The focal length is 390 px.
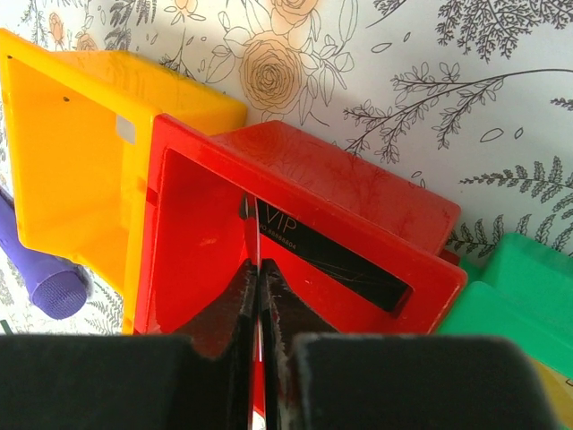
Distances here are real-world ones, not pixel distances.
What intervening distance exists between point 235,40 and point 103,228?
0.185 m

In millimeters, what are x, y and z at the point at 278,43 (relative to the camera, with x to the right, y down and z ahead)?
(-4, -86, 195)

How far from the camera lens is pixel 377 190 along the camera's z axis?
0.166 metres

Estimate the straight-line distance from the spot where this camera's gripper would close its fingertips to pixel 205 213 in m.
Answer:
0.056

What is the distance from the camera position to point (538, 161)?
0.156 metres

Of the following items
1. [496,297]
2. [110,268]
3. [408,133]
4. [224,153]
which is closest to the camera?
[496,297]

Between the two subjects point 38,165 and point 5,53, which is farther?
point 38,165

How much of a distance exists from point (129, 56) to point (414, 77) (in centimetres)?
17.0

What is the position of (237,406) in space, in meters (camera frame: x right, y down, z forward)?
(-0.007, 0.029, 0.057)

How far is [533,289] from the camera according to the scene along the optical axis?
0.405ft

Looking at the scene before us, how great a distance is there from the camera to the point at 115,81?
0.191 meters

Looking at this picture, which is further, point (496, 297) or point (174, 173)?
point (174, 173)

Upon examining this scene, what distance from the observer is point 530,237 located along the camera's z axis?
0.166 meters

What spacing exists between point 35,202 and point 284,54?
0.604 ft

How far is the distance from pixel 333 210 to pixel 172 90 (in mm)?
129

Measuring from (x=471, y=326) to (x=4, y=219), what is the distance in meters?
0.456

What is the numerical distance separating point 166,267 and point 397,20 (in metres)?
0.151

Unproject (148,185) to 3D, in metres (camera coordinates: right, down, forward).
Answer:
(-0.058, -0.012, 0.158)

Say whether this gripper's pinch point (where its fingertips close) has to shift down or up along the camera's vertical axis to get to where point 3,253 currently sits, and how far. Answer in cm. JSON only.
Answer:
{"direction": "down", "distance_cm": 3.2}

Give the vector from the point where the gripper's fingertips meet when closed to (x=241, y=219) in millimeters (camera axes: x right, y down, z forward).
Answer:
(-16, -17, 74)

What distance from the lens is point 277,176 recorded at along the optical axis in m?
0.128

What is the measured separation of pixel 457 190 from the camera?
6.85 inches

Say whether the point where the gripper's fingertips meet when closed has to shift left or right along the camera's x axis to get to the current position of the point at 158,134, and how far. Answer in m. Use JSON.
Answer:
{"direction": "left", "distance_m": 0.039}

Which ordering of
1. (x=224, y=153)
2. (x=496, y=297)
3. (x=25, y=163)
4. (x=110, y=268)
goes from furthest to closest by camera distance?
(x=110, y=268) > (x=25, y=163) > (x=224, y=153) > (x=496, y=297)

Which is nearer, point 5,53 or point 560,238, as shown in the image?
point 560,238

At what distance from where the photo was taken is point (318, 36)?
18.4cm

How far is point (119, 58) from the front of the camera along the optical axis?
227 millimetres
